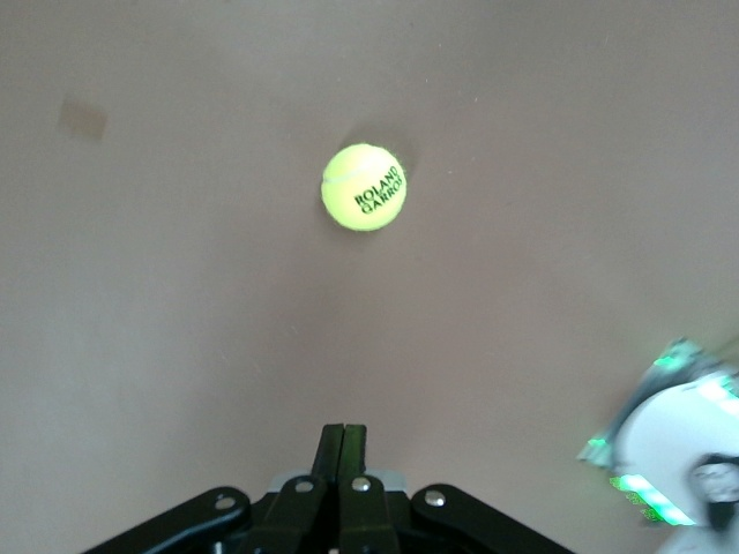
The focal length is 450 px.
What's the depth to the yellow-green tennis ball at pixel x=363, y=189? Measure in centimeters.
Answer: From the viewpoint of this photo, the yellow-green tennis ball at pixel x=363, y=189 is 33.3 centimeters away.
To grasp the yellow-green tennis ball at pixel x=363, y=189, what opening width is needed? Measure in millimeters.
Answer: To grasp the yellow-green tennis ball at pixel x=363, y=189, the gripper must open about 66 millimeters.
